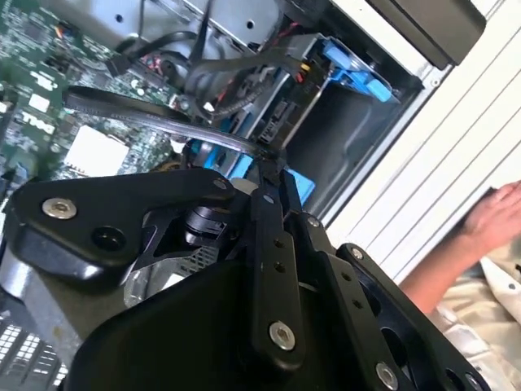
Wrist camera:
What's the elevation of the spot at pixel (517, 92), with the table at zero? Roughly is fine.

0 inches

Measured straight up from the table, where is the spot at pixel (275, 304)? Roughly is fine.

11 inches

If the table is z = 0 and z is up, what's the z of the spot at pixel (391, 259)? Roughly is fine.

0 inches

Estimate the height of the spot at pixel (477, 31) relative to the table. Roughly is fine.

6 inches

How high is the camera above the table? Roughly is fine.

13 inches

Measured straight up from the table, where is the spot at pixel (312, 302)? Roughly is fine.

11 inches

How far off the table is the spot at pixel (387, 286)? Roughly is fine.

10 inches

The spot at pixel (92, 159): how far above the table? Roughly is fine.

1 inch

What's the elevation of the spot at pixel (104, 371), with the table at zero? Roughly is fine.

12 inches

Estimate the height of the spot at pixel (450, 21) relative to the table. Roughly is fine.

6 inches

